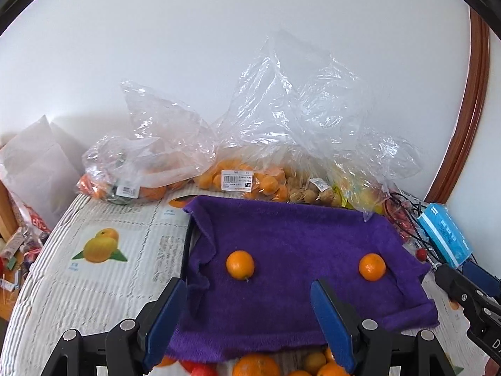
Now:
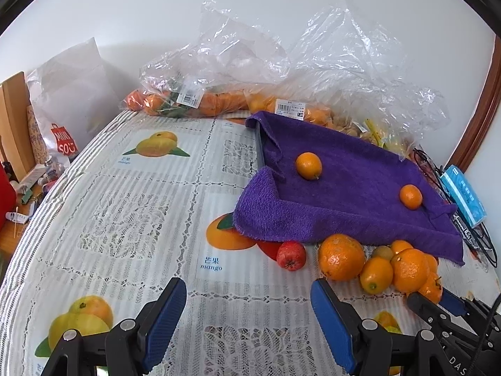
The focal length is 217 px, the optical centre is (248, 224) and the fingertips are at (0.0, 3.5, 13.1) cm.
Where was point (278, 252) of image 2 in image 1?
[191, 373]
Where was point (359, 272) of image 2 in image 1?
out of view
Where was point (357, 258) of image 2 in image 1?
out of view
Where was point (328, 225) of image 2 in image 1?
[241, 349]
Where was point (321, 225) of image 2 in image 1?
[232, 351]
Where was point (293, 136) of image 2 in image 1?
[236, 218]
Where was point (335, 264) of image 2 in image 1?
out of view
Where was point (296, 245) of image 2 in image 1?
[204, 370]
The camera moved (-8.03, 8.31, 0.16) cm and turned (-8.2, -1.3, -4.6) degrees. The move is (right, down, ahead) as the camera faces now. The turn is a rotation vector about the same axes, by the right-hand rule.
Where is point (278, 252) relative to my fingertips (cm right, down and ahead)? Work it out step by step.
Match in image 1: (191, 373)
Lens distortion: too large to triangulate
Depth ≈ 17.2 cm
Right of the camera = (x - centre x) × depth / focal length = (278 - 248) × 17.2 / 217 = 2.4 cm
Down from the camera = (y - centre y) × depth / focal length = (252 - 224) × 17.2 / 217 = 2.2 cm
From the fingertips = (right, down, depth) - fingertips = (2.4, 2.2, 17.2) - (0.0, 3.5, 13.1) = (2.4, -1.3, 4.1) cm
Between the fingers? no
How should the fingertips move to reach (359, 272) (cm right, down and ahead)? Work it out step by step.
Match in image 1: out of view, so can't triangulate
Depth ≈ 16.4 cm
Right of the camera ≈ 9.4 cm
Down from the camera ≈ 4.0 cm
From the fingertips = (right, down, depth) - fingertips = (9.4, 4.0, 16.4) - (0.0, 3.5, 13.1) = (9.4, 0.5, 3.3) cm
Between the fingers? no
